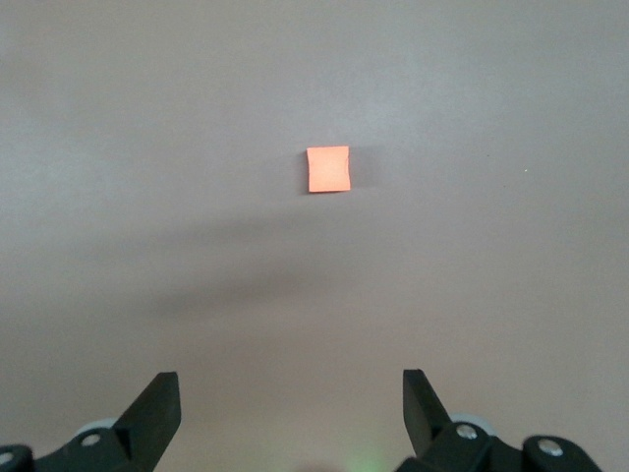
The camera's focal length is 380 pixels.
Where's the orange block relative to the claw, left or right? With the gripper as reference, the orange block sits to the right.
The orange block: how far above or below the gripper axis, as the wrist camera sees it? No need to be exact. The TCP, moving up or down in the tool frame to center on the orange block, needs to go 111 mm up.
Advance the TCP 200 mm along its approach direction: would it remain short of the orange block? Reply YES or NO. YES
